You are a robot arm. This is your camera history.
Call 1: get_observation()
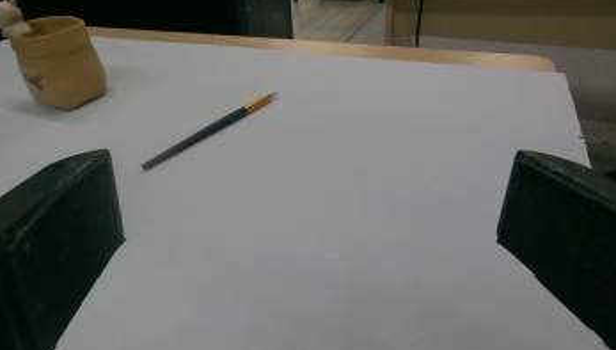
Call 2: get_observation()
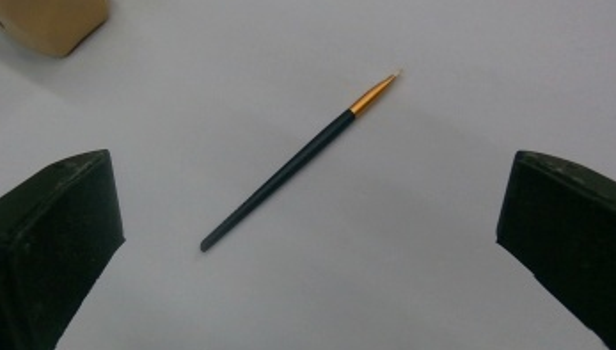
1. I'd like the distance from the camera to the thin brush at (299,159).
Approximately 20.6cm.
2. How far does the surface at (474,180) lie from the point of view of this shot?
Approximately 20.1cm.
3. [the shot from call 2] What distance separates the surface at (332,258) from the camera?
Approximately 18.9cm.
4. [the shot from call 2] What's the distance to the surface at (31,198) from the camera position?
Approximately 6.4cm.
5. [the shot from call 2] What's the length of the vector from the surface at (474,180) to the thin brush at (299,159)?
Approximately 9.1cm.
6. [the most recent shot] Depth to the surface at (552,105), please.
Approximately 21.7cm.
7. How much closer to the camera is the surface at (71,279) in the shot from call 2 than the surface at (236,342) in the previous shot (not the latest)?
10.9cm.
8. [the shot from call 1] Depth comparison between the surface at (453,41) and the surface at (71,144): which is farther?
The surface at (453,41).
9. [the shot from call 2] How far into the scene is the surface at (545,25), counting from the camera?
Approximately 23.7cm.
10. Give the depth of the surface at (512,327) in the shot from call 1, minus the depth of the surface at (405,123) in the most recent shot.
-3.8cm.
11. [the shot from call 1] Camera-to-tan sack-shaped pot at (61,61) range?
Approximately 36.0cm.
